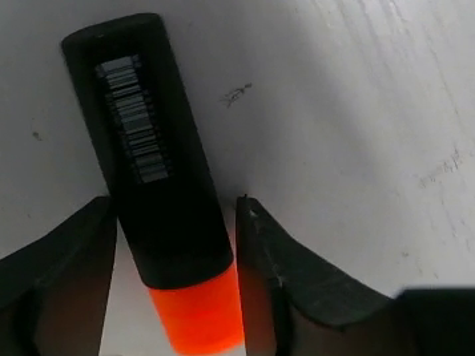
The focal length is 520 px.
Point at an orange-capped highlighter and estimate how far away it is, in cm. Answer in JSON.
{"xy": [120, 61], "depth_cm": 11.7}
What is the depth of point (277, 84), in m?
0.132
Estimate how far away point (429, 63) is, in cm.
12.9
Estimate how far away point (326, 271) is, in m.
0.089
